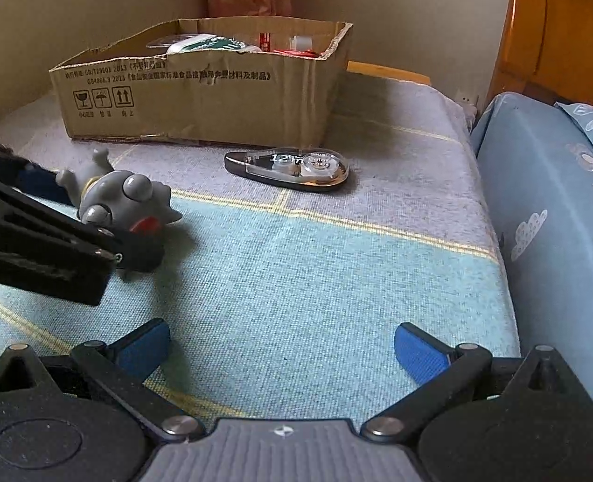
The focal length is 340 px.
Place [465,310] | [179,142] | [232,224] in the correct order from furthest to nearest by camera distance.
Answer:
[179,142], [232,224], [465,310]

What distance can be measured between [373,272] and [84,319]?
0.502 ft

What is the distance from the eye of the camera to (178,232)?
0.197 metres

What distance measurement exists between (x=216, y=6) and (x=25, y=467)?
1.050m

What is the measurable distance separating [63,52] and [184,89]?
457 millimetres

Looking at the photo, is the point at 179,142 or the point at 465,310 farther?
the point at 179,142

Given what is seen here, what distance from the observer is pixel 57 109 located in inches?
13.37

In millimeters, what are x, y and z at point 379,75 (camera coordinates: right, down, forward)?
(116, -229, 434)

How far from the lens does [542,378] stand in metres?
0.073

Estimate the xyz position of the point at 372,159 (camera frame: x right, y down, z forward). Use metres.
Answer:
(0.059, -0.063, 0.262)

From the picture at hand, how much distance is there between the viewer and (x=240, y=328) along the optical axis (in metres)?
0.154

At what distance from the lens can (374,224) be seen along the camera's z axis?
20.9 cm

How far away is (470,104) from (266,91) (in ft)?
3.739

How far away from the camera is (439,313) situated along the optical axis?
0.536 feet

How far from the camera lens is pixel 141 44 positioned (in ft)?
1.141

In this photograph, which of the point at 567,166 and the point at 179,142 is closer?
the point at 179,142

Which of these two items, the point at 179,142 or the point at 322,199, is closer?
the point at 322,199

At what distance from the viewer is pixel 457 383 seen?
7.1 cm

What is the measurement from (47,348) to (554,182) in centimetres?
72.0

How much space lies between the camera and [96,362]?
75 millimetres

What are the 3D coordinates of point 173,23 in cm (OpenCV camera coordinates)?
(-16.9, -30.7, 39.6)

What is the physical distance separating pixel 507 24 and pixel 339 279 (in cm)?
106.4

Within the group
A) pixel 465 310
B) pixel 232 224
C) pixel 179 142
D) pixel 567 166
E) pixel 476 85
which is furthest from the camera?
pixel 476 85
